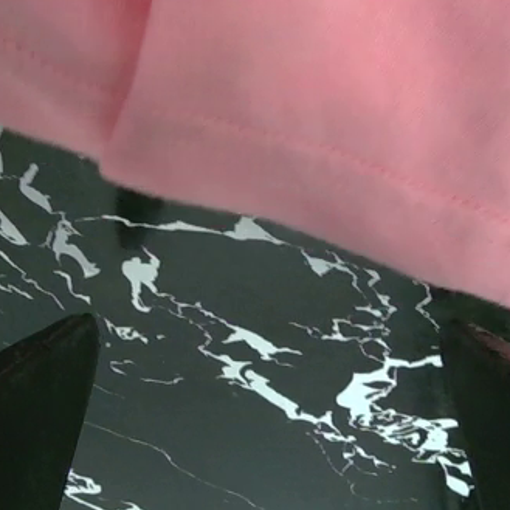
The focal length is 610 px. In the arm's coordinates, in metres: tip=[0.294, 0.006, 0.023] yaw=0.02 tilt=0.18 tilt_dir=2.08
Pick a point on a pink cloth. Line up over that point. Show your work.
Pink cloth: pixel (495, 86)
Where the gripper would land: (276, 290)
Offset right in the picture ≈ 0.039 m
Offset up in the picture ≈ 0.064 m
Picture right, in the arm's axes = (cos(yaw), sin(yaw)) = (cos(0.02), sin(0.02)) = (1.000, 0.020)
Picture up, in the arm's axes = (-sin(yaw), cos(yaw)) = (-0.020, 1.000)
Move = offset right × picture right + offset up × picture up = 0.039 × (1.000, 0.020) + 0.064 × (-0.020, 1.000) = (0.038, 0.065) m
Target = tip + move = (0.294, 0.006) + (0.038, 0.065) = (0.332, 0.071) m
Length of the move = √(0.038² + 0.065²) = 0.075 m
Lined up to begin with (within 0.02 m)? 0.075 ≥ 0.02, so no
